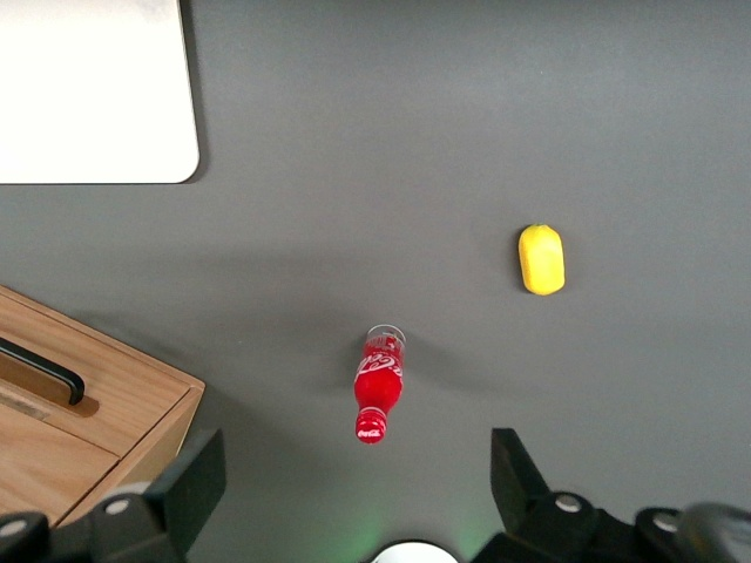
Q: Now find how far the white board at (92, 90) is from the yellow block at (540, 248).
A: 53.7 centimeters
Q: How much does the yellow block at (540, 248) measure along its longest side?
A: 7.9 centimeters
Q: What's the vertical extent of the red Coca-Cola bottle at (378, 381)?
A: 18.3 centimeters
